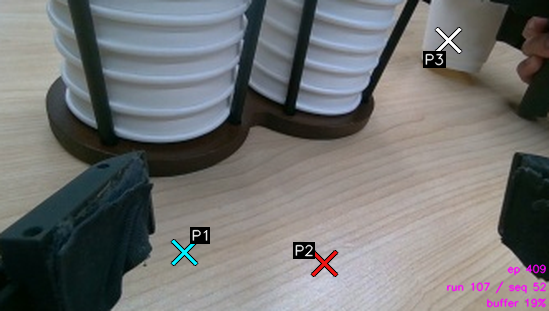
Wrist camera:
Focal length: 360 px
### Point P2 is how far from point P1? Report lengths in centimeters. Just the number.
6

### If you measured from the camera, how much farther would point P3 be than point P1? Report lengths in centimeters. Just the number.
18

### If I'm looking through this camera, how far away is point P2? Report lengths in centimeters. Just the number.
15

